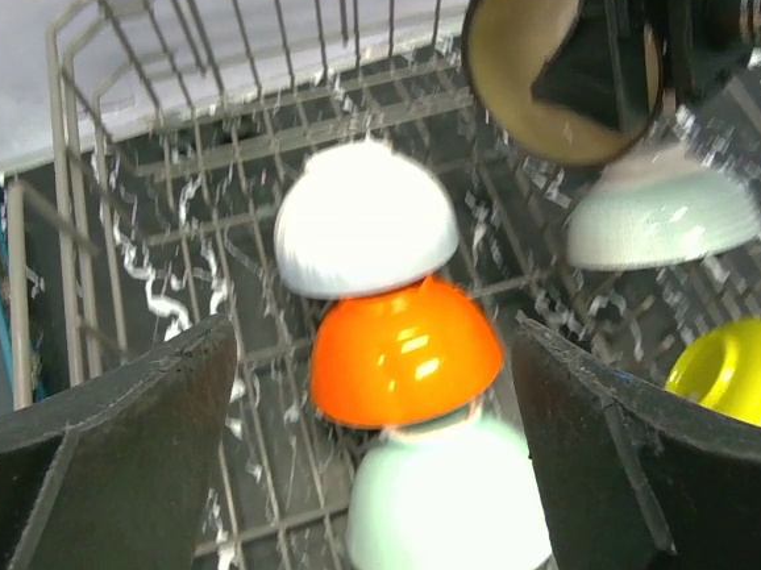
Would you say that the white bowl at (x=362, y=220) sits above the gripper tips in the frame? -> yes
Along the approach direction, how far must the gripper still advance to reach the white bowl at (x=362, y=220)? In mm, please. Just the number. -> 141
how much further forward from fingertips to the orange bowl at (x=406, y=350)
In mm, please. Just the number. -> 74
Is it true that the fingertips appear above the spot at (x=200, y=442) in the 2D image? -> yes
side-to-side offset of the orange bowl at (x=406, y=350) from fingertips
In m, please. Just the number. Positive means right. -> 0.016
